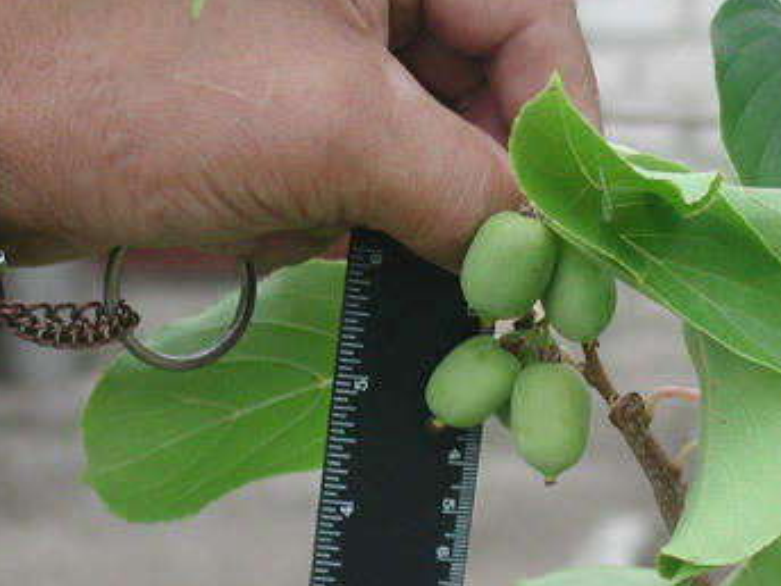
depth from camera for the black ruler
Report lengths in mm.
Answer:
Looks like 567 millimetres.
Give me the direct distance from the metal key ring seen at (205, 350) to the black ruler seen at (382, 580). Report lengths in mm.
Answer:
The distance is about 70 millimetres.
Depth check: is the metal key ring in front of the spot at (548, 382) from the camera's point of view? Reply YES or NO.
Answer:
NO
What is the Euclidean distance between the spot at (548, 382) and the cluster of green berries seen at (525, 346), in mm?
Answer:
Roughly 18 millimetres.
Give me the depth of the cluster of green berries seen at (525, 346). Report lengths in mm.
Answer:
I'd say 522 millimetres.
